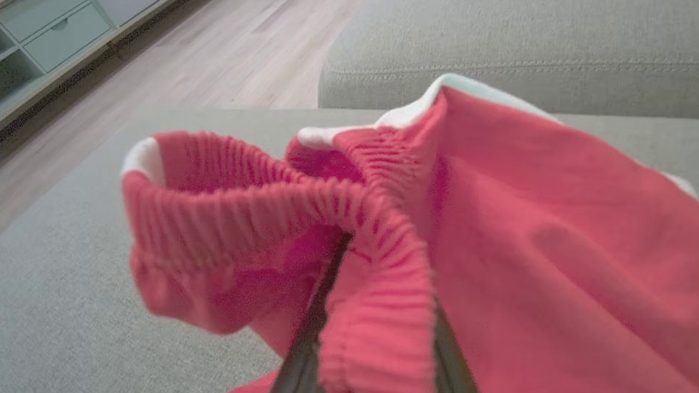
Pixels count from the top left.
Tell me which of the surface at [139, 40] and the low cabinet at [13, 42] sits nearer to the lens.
low cabinet at [13, 42]
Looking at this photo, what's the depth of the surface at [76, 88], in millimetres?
2072
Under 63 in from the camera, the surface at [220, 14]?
nope
